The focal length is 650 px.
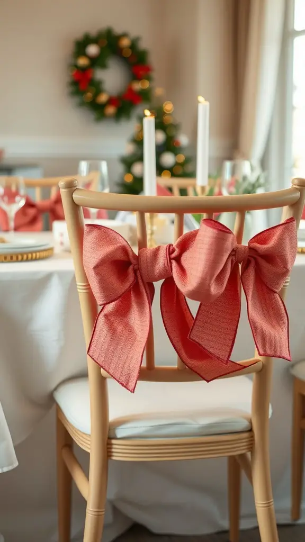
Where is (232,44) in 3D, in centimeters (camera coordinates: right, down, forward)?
(58, -165, 469)

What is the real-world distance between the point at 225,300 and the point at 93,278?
0.23 metres

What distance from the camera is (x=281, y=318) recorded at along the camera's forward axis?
107 centimetres

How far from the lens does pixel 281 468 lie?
5.49 ft

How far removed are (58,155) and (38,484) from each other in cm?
375

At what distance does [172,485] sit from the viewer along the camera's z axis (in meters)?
1.65

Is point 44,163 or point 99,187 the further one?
point 44,163

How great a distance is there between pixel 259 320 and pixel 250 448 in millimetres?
304

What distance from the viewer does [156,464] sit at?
1629 mm

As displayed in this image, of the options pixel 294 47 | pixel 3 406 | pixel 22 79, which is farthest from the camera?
pixel 22 79

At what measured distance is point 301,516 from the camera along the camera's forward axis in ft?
5.64

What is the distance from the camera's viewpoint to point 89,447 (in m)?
1.20

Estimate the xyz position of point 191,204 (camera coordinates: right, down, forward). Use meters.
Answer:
(0.06, -0.10, 0.98)

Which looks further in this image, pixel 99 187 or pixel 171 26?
pixel 171 26

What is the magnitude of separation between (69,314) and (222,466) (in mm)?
613

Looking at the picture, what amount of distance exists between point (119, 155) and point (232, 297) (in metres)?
4.23

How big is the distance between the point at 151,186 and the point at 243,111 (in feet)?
10.6

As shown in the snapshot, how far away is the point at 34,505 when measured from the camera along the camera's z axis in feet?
5.23

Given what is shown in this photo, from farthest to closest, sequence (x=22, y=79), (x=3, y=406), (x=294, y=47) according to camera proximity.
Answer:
(x=22, y=79) > (x=294, y=47) > (x=3, y=406)

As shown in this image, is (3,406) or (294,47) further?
(294,47)

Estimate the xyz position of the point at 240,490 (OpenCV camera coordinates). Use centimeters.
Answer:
(23, 56, 165)

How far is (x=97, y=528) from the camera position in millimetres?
1163

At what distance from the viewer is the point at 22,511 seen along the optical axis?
1.59m
